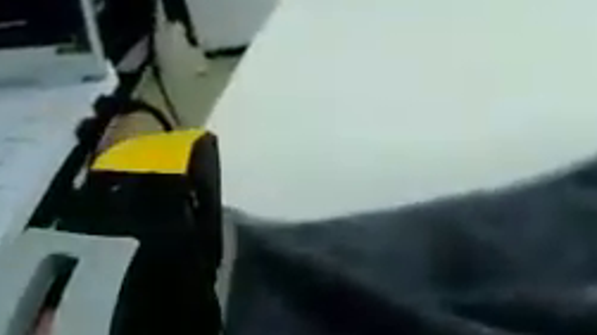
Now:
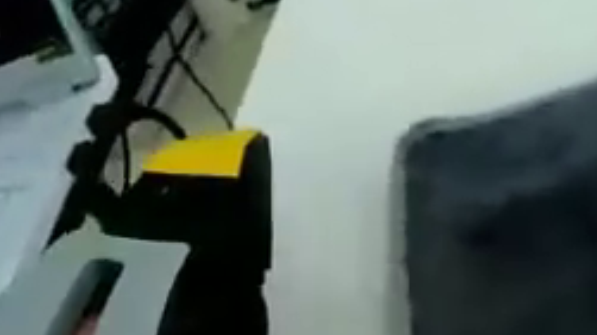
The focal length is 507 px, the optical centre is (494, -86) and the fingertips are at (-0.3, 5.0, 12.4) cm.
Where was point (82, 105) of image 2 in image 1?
[89, 93]
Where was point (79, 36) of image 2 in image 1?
[97, 42]
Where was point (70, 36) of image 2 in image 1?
[91, 40]
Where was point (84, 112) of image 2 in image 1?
[91, 98]
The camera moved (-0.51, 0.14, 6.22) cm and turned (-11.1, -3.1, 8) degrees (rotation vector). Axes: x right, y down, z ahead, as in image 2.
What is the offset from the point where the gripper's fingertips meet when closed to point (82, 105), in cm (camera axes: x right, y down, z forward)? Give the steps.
Same point in image 1: (89, 93)
Lens distortion: too large to triangulate
Estimated depth ≈ 14.0 cm
Right of the camera ≈ -16.4 cm
Down from the camera ≈ 7.6 cm
From the fingertips = (right, down, depth) - fingertips = (-16.4, 7.6, 14.0) - (-0.3, 5.0, 12.4) = (-16.1, 2.6, 1.6) cm
Between the fingers? no
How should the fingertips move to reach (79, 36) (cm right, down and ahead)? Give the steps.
Same point in image 1: (97, 42)
Lens distortion: too large to triangulate
Estimated depth ≈ 15.1 cm
Right of the camera ≈ -17.0 cm
Down from the camera ≈ 5.0 cm
From the fingertips = (right, down, depth) - fingertips = (-17.0, 5.0, 15.1) - (-0.3, 5.0, 12.4) = (-16.7, 0.0, 2.7) cm
Between the fingers? no
